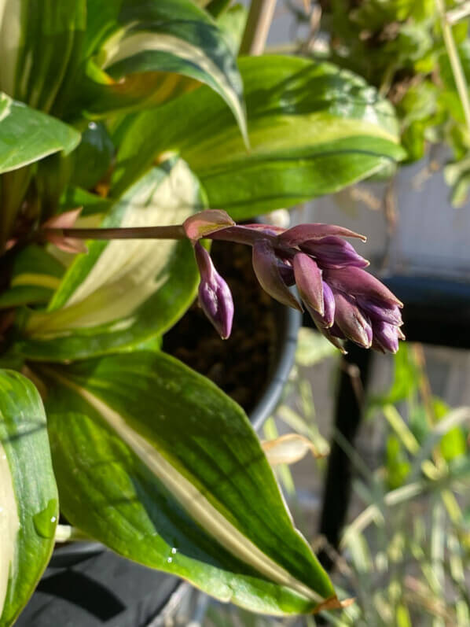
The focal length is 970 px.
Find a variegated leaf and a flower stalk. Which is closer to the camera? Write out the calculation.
Variegated leaf: pixel (176, 481), depth ≈ 43.4 cm
Flower stalk: pixel (277, 272), depth ≈ 33.1 cm
Compare the depths: 33.1 < 43.4
Closer to the camera: flower stalk
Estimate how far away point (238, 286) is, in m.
0.625
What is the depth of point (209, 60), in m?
0.441
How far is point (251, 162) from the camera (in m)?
0.518
